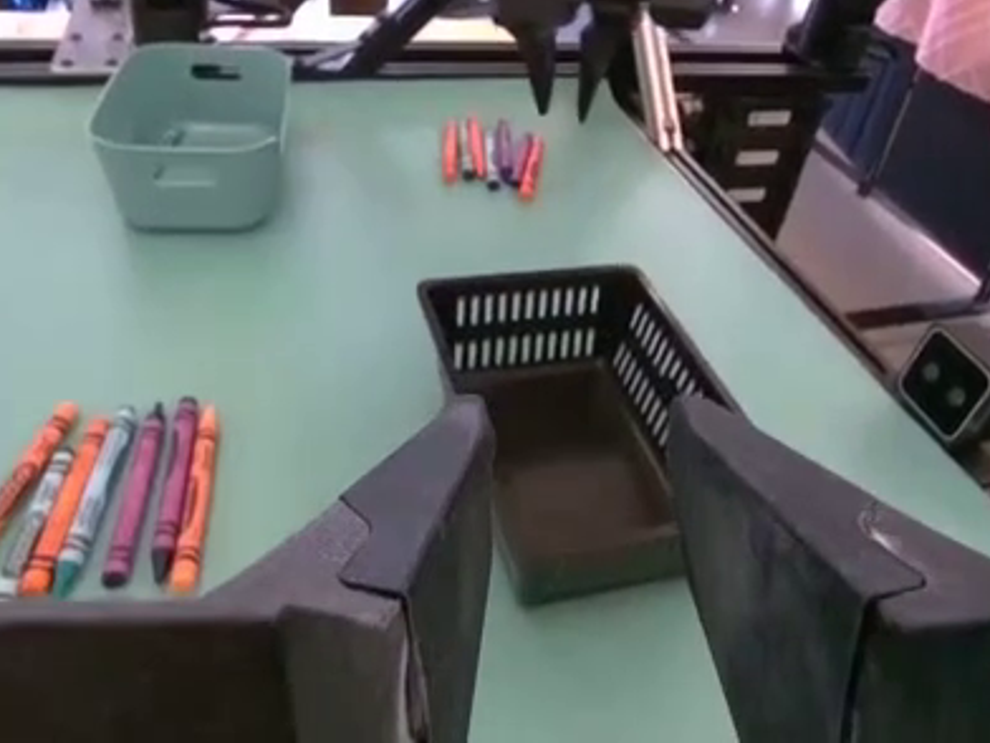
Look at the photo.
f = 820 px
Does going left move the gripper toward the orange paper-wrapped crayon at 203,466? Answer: Yes
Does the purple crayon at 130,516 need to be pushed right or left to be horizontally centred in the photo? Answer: right
